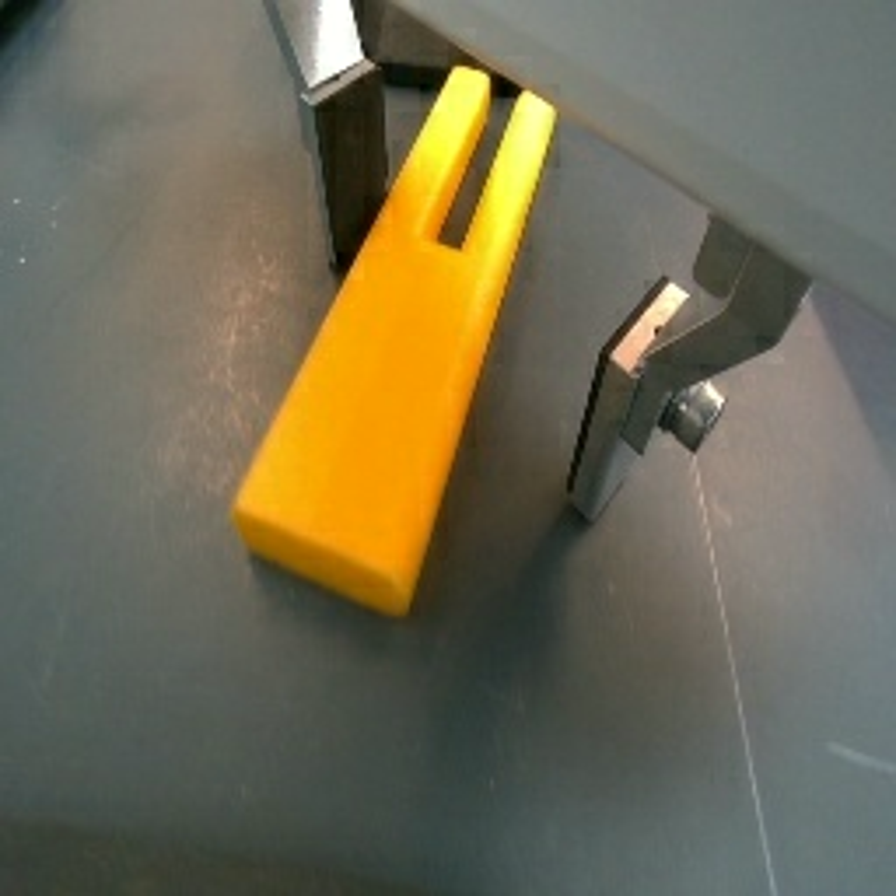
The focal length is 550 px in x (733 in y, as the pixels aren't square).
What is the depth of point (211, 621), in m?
0.116
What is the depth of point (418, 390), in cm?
12.7
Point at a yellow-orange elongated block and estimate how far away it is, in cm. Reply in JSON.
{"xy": [344, 491], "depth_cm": 11.4}
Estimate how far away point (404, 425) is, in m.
0.123
